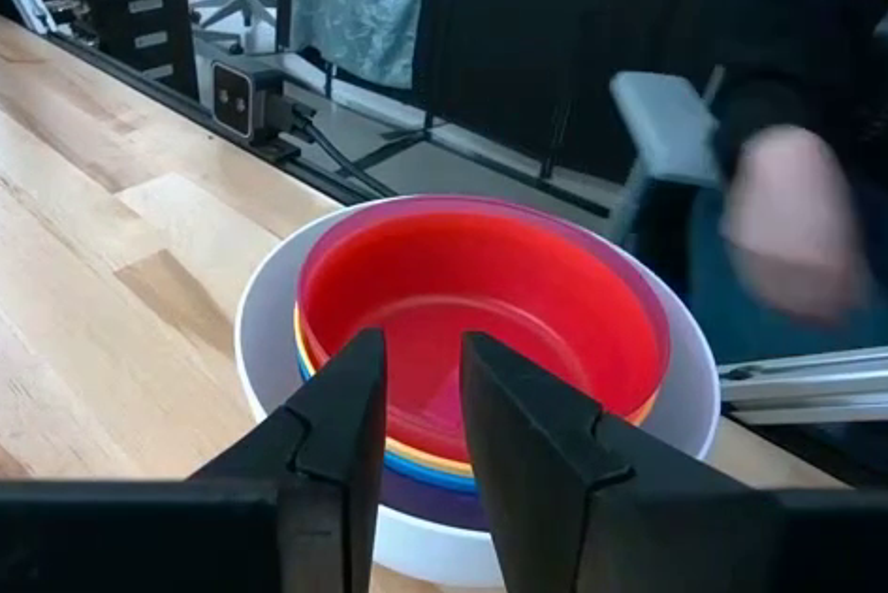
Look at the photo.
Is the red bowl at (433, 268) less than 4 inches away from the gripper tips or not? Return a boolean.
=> False
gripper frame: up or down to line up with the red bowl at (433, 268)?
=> The gripper should go down.
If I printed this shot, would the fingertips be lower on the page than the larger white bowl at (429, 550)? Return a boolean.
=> False.
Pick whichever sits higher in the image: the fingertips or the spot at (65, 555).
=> The fingertips are higher in the image.
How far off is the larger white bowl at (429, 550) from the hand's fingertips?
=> Distance is 3.0 inches.
